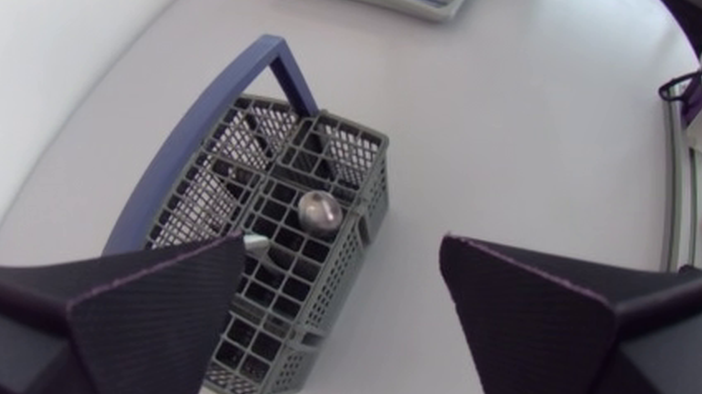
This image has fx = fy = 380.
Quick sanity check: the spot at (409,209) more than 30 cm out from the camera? yes
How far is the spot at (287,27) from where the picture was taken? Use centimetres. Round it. ~53 cm
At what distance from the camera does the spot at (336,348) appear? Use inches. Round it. ~13 in
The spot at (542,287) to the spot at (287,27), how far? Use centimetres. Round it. ~56 cm
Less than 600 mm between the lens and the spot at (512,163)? yes
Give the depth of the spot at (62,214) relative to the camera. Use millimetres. ~431 mm
